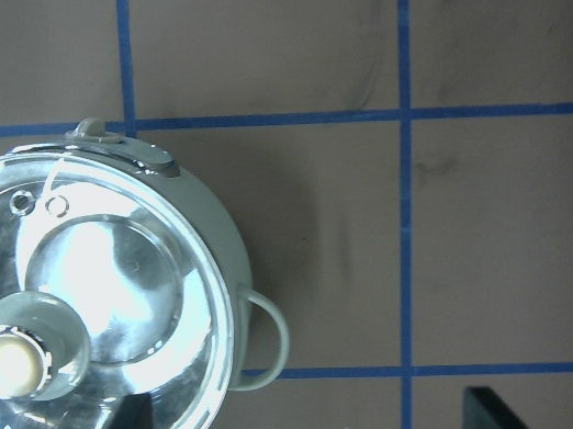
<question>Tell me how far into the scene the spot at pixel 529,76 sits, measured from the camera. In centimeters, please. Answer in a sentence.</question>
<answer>Seen from the camera, the spot at pixel 529,76 lies at a depth of 44.3 cm.</answer>
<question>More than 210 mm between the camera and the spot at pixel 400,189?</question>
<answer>Yes.</answer>
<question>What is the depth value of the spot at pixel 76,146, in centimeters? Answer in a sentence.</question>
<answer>The spot at pixel 76,146 is at a depth of 33.3 cm.</answer>
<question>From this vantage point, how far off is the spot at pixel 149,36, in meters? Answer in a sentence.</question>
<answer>Looking through the camera, the spot at pixel 149,36 is about 0.438 m away.</answer>
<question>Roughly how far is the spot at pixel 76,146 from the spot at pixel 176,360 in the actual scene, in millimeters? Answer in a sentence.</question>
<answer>The distance of the spot at pixel 76,146 from the spot at pixel 176,360 is about 182 mm.</answer>
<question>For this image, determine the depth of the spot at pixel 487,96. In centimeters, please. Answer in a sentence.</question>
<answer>The spot at pixel 487,96 lies at roughly 44.5 cm from the camera.</answer>
